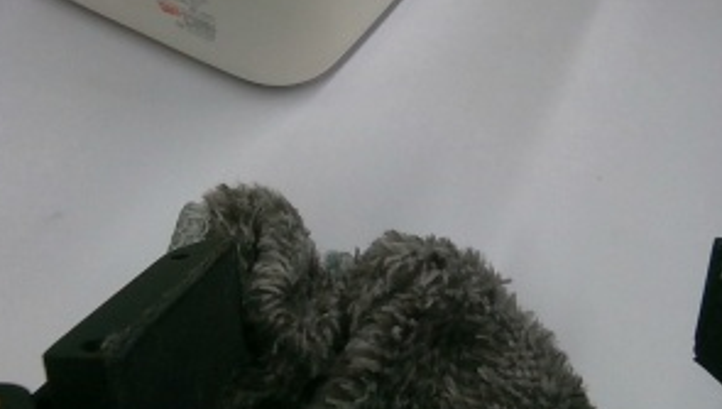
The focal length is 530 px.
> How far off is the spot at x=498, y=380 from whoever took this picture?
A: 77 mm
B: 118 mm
B: 118 mm
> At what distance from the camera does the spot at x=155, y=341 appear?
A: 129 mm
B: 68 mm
B: 68 mm
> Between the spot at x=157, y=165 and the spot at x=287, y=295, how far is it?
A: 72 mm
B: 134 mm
B: 134 mm
